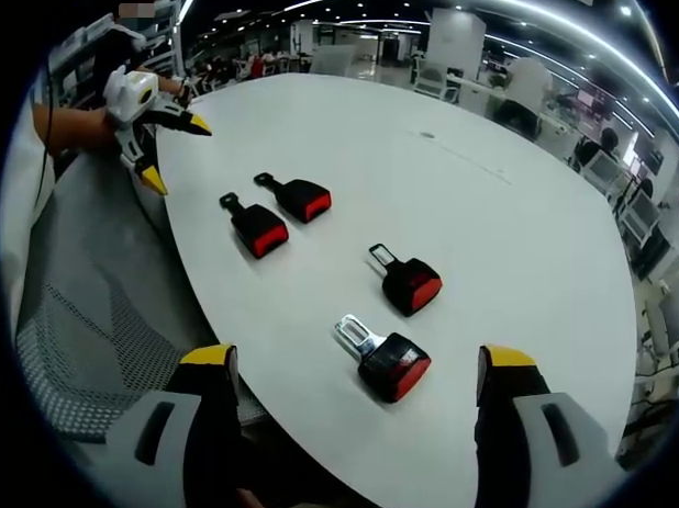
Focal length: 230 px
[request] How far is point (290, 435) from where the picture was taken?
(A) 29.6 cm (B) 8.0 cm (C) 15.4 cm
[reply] C
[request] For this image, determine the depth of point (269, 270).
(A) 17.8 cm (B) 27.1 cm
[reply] B
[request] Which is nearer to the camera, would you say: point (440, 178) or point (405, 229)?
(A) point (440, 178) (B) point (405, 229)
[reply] B
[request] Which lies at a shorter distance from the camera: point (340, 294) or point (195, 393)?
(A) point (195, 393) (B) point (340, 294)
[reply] A
